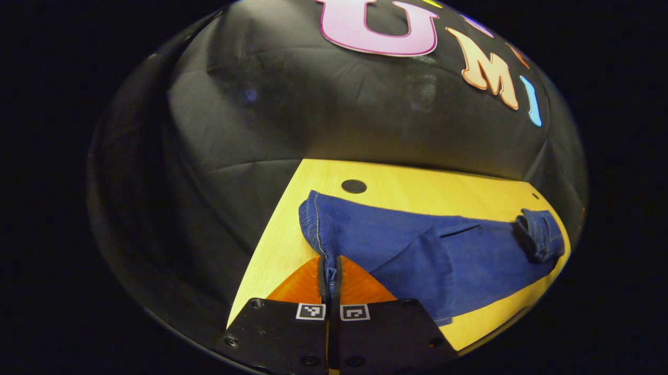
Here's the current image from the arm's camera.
[request] nearer the camera? the jeans at pixel (418, 247) or the counter at pixel (398, 189)
a: the counter b: the jeans
[reply] b
[request] Looking at this photo, what's the depth of the point at (356, 104)?
a: 52.1 cm b: 34.3 cm
[reply] b
[request] Determine the distance from the jeans at pixel (418, 247) to the counter at pixel (398, 189).
a: 17.8 cm b: 32.2 cm c: 9.8 cm d: 58.2 cm
[reply] a
